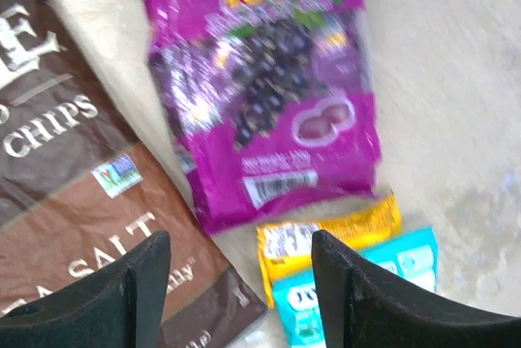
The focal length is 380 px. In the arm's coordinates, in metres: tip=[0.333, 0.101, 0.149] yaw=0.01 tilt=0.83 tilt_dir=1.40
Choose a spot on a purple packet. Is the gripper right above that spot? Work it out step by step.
Purple packet: pixel (260, 68)
Going straight down, the gripper lands at: (216, 212)
Offset right in the picture ≈ 0.025 m
Offset up in the picture ≈ 0.084 m
Picture right, in the arm's axes = (cos(yaw), sin(yaw)) = (cos(0.01), sin(0.01)) = (1.000, 0.010)
Picture up, in the arm's axes = (-sin(yaw), cos(yaw)) = (-0.010, 1.000)
Move = offset right × picture right + offset up × picture up = 0.025 × (1.000, 0.010) + 0.084 × (-0.010, 1.000) = (0.024, 0.084) m
Goal = tip + move = (0.333, 0.101) + (0.024, 0.084) = (0.357, 0.185) m
Length of the move = √(0.024² + 0.084²) = 0.087 m
Lined up (within 0.02 m)? 0.087 ≥ 0.02, so no
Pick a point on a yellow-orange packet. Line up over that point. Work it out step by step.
Yellow-orange packet: pixel (286, 240)
Going straight down, the gripper lands at: (216, 212)
Offset right in the picture ≈ 0.053 m
Offset up in the picture ≈ -0.026 m
Picture right, in the arm's axes = (cos(yaw), sin(yaw)) = (cos(0.01), sin(0.01)) = (1.000, 0.010)
Picture up, in the arm's axes = (-sin(yaw), cos(yaw)) = (-0.010, 1.000)
Move = offset right × picture right + offset up × picture up = 0.053 × (1.000, 0.010) + (-0.026) × (-0.010, 1.000) = (0.053, -0.025) m
Goal = tip + move = (0.333, 0.101) + (0.053, -0.025) = (0.386, 0.076) m
Length of the move = √(0.053² + (-0.025)²) = 0.059 m
Already lined up (within 0.02 m)? 0.059 ≥ 0.02, so no
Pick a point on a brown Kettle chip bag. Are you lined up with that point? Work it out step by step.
Brown Kettle chip bag: pixel (46, 187)
Going straight down, the gripper lands at: (216, 212)
Offset right in the picture ≈ -0.098 m
Offset up in the picture ≈ 0.017 m
Picture right, in the arm's axes = (cos(yaw), sin(yaw)) = (cos(0.01), sin(0.01)) = (1.000, 0.010)
Picture up, in the arm's axes = (-sin(yaw), cos(yaw)) = (-0.010, 1.000)
Move = offset right × picture right + offset up × picture up = -0.098 × (1.000, 0.010) + 0.017 × (-0.010, 1.000) = (-0.098, 0.016) m
Goal = tip + move = (0.333, 0.101) + (-0.098, 0.016) = (0.235, 0.117) m
Length of the move = √((-0.098)² + 0.016²) = 0.099 m
Lined up (within 0.02 m)? 0.099 ≥ 0.02, so no
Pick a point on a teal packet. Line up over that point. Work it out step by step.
Teal packet: pixel (408, 255)
Going straight down, the gripper lands at: (216, 212)
Offset right in the picture ≈ 0.151 m
Offset up in the picture ≈ -0.042 m
Picture right, in the arm's axes = (cos(yaw), sin(yaw)) = (cos(0.01), sin(0.01)) = (1.000, 0.010)
Picture up, in the arm's axes = (-sin(yaw), cos(yaw)) = (-0.010, 1.000)
Move = offset right × picture right + offset up × picture up = 0.151 × (1.000, 0.010) + (-0.042) × (-0.010, 1.000) = (0.151, -0.040) m
Goal = tip + move = (0.333, 0.101) + (0.151, -0.040) = (0.484, 0.061) m
Length of the move = √(0.151² + (-0.040)²) = 0.156 m
Already lined up (within 0.02 m)? 0.156 ≥ 0.02, so no
